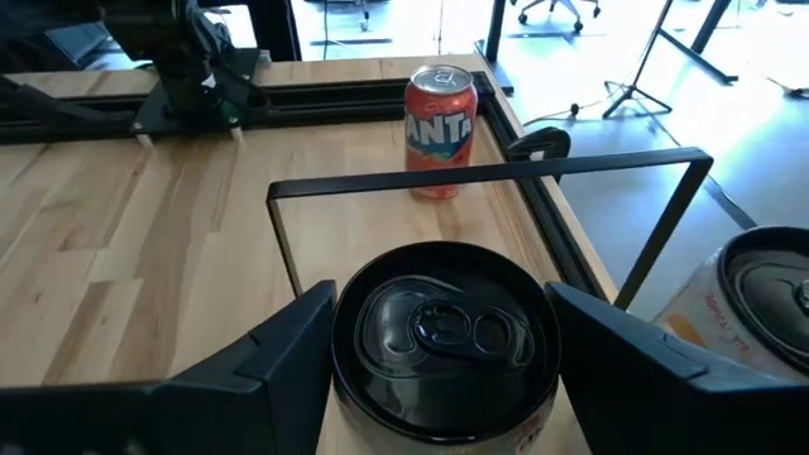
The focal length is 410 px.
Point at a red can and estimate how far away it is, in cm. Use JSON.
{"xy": [439, 92], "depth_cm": 34.3}
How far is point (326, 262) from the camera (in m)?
0.372
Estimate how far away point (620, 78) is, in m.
2.478
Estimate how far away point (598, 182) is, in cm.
180.4
